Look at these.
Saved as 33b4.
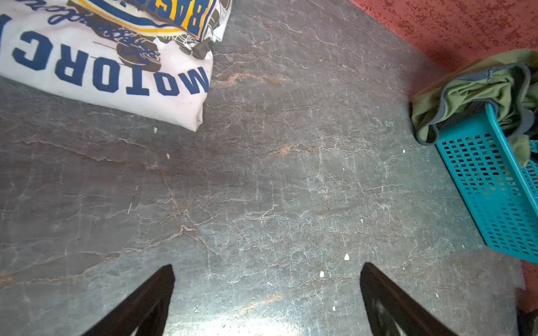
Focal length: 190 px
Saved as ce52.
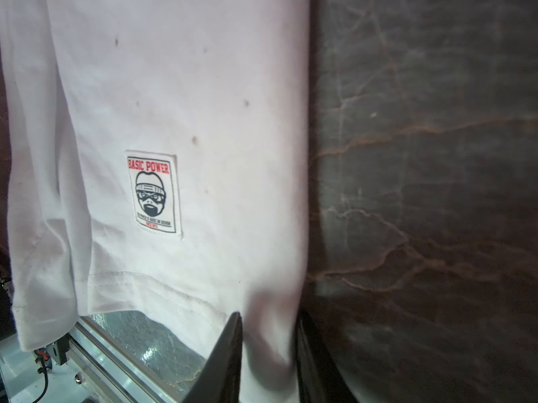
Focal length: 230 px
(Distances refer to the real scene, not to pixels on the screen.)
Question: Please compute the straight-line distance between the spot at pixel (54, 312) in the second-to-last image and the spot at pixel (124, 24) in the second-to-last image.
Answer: That's roughly 24.3cm.

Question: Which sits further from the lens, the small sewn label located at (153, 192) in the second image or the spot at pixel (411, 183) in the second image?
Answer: The small sewn label located at (153, 192) in the second image lies farther out.

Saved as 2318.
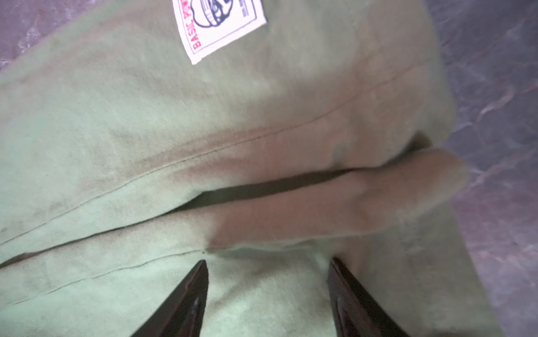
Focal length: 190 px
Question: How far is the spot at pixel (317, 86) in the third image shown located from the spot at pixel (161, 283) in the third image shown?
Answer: roughly 13.6cm

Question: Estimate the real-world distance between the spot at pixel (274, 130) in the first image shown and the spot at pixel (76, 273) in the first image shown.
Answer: Around 23.9cm.

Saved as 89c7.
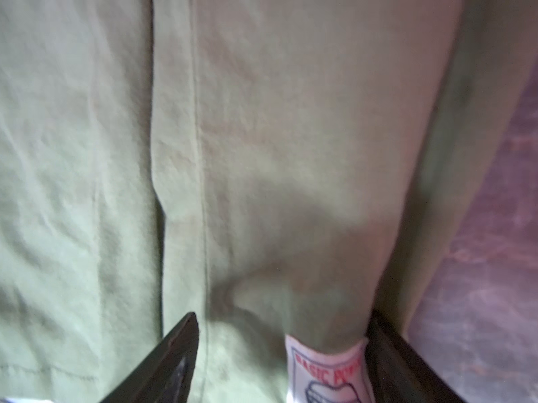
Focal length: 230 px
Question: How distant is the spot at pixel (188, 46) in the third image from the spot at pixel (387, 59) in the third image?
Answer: I get 9.1cm.

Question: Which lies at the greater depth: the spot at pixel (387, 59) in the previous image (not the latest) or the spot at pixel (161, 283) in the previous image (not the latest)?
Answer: The spot at pixel (161, 283) in the previous image (not the latest) lies farther out.

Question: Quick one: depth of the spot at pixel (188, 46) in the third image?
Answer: Estimated at 9.3cm.

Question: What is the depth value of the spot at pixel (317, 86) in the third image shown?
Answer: Looks like 8.6cm.

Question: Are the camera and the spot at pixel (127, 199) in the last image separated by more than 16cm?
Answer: no

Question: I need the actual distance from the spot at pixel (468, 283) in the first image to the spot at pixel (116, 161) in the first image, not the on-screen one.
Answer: It comes to 63.0cm.

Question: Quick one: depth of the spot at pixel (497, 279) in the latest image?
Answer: The spot at pixel (497, 279) in the latest image sits about 7.9cm away.

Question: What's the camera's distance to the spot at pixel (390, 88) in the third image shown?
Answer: Approximately 7.7cm.

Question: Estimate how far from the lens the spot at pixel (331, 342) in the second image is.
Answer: Depth: 9.1cm.

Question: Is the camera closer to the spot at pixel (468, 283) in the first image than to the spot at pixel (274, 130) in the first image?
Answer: no

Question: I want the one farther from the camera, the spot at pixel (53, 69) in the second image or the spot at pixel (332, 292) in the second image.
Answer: It would be the spot at pixel (53, 69) in the second image.

